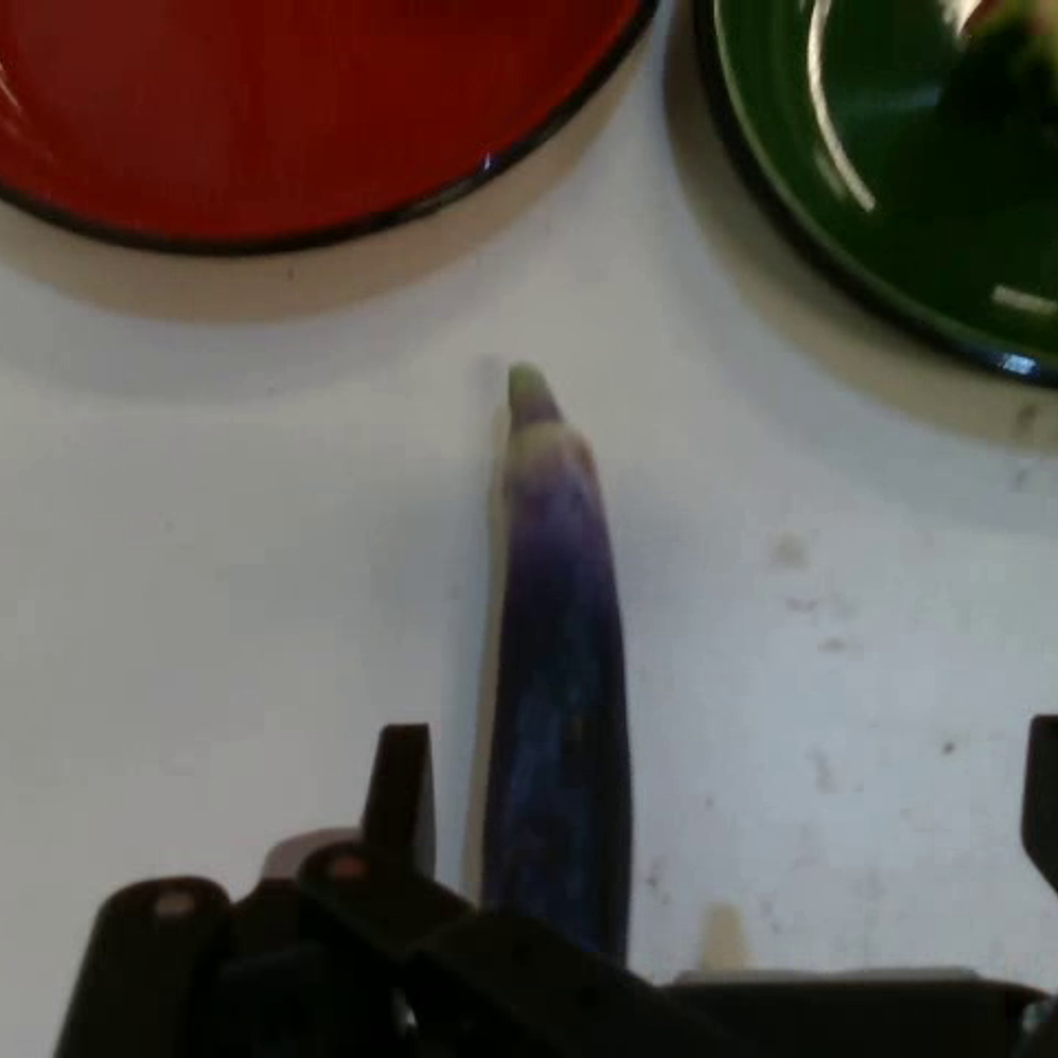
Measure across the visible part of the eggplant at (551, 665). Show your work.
Physical size: about 3.2 cm
Endpoints: (492, 665), (624, 665)
Apparent size = 624 - 492 = 132 px
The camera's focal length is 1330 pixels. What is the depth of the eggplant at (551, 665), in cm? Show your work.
Distance from the camera = focal length * physical size / apparent size = 1330 * 3.2 / 132 = 32.2 cm
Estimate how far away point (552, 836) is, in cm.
30.2
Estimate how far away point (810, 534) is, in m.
0.35
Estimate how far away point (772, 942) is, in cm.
32.5
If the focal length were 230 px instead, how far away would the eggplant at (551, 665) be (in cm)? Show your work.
Distance from the camera = focal length * physical size / apparent size = 230 * 3.2 / 132 = 5.6 cm
